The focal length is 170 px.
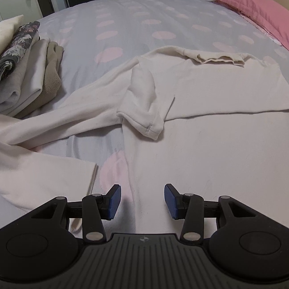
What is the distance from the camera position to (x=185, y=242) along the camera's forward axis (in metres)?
0.058

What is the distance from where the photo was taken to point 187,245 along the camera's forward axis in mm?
57

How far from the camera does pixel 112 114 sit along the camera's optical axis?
9.61 inches

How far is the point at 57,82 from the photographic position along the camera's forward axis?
261 mm

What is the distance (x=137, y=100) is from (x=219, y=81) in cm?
18.5

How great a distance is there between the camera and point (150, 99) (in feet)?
0.821

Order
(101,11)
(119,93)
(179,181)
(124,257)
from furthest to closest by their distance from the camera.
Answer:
(101,11) > (119,93) > (179,181) > (124,257)

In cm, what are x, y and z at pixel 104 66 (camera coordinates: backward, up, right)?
(-33.2, 17.2, -8.7)

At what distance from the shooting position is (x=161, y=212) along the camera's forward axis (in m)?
0.184

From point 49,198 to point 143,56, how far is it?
33.4 cm

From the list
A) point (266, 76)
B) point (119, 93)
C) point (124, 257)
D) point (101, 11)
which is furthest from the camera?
point (101, 11)

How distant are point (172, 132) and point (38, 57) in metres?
0.315

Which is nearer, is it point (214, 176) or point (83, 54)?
point (214, 176)

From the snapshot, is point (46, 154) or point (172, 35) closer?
point (46, 154)

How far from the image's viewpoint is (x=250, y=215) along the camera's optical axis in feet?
0.233

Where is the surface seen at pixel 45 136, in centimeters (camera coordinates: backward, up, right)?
(-22.3, 1.3, -15.1)

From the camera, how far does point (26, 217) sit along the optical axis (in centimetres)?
6.2

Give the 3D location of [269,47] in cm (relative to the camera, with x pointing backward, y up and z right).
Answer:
(-43.9, 39.6, 50.1)

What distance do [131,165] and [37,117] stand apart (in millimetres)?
155

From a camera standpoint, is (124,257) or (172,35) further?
(172,35)

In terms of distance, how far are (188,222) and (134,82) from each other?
0.242m

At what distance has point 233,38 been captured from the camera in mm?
437

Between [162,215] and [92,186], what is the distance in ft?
0.313
